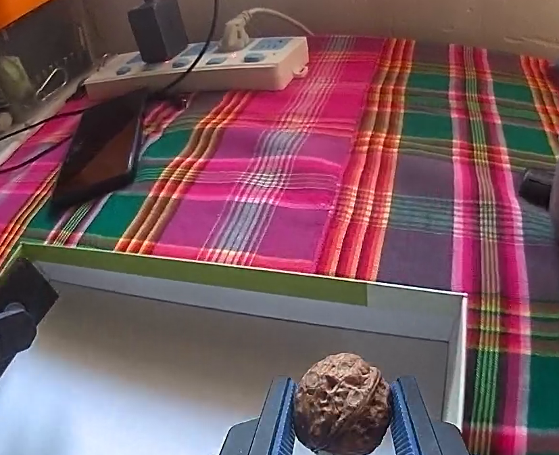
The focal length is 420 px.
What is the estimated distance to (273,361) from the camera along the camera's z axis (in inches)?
6.80

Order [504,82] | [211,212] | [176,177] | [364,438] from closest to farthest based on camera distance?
[364,438] < [211,212] < [176,177] < [504,82]

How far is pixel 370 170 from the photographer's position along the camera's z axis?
0.254 metres

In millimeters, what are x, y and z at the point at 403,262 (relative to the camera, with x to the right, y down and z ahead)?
(61, 17, 200)

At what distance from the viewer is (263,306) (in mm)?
181

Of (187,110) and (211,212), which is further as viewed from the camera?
(187,110)

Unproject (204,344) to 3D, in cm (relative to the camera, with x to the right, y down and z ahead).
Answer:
(-3.6, 5.3, 18.5)

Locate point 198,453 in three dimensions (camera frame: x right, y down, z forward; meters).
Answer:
(-0.036, 0.090, 0.149)

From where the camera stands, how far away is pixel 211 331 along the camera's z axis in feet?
0.621

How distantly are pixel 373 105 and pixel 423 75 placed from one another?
0.075m

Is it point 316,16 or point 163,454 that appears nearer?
point 163,454

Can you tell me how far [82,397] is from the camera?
0.177 meters

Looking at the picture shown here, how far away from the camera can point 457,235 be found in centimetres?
20.6

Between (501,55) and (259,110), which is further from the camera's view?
(501,55)

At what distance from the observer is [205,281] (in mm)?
183

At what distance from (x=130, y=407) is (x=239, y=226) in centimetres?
11.6

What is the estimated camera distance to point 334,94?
33.7 centimetres

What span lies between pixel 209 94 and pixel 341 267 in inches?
9.64

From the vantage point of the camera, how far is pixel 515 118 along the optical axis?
28.1cm

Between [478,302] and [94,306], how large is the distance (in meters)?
0.202

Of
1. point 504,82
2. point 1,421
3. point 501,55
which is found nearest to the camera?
point 1,421

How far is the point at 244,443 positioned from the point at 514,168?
0.786ft

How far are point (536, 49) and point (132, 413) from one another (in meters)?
0.507
